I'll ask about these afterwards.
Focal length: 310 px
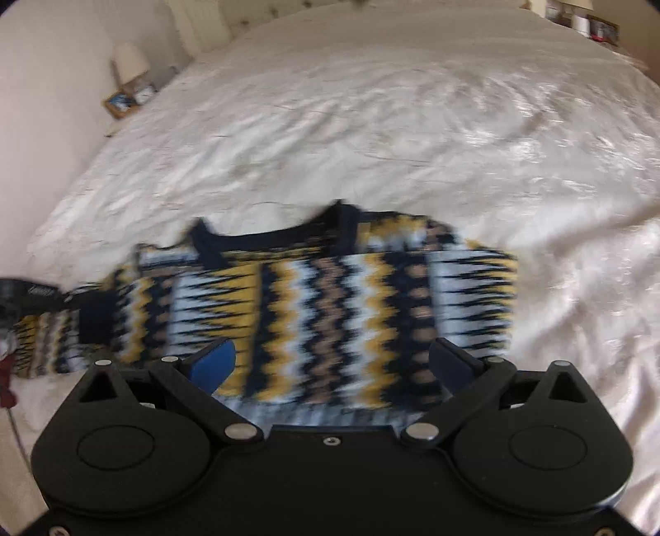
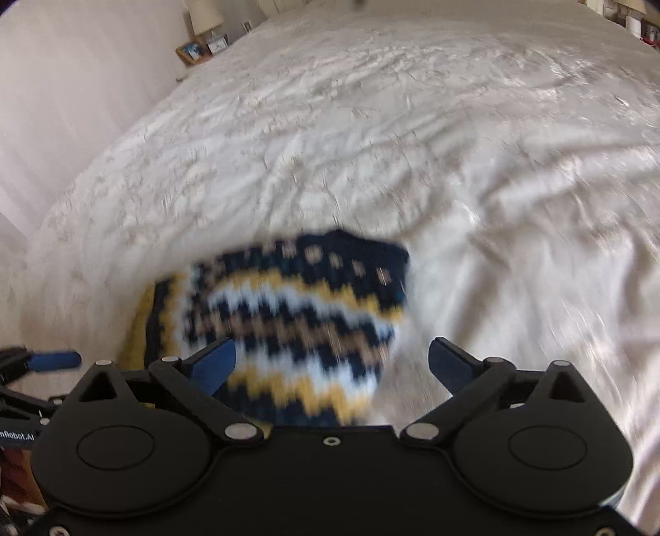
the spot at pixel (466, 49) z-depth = 45.6 cm
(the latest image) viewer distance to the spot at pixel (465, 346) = 18.3 cm
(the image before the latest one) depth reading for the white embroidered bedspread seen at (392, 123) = 37.4 cm
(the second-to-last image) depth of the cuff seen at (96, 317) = 26.8 cm
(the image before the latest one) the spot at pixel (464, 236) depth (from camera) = 24.3 cm
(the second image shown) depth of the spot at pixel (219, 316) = 21.0 cm
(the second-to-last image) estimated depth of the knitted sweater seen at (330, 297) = 23.4 cm
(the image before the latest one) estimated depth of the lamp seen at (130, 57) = 107.1 cm
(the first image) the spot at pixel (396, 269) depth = 23.2 cm
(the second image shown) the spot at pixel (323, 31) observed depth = 76.9 cm
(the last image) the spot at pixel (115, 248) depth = 37.2 cm
